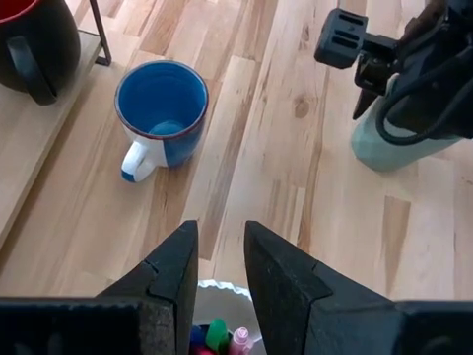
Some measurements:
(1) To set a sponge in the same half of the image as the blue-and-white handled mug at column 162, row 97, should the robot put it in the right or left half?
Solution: left
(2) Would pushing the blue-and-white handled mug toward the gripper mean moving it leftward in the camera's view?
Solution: no
